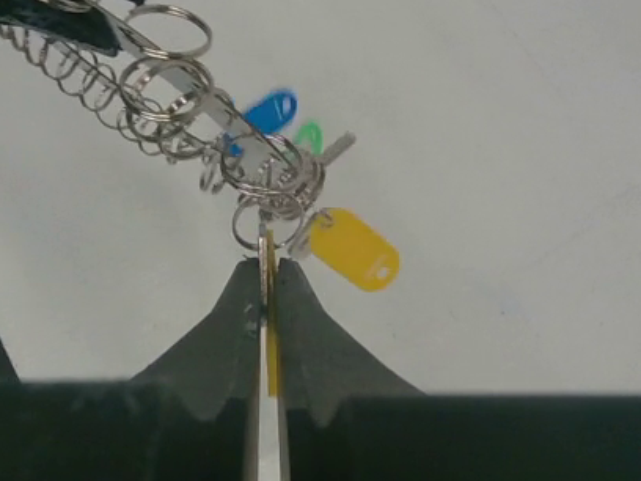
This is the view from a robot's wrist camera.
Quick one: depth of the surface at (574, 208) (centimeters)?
47.0
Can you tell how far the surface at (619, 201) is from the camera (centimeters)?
47.6
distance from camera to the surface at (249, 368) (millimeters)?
86
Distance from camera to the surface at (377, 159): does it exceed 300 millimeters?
Yes
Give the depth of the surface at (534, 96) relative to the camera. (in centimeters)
48.7
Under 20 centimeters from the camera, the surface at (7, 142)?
No
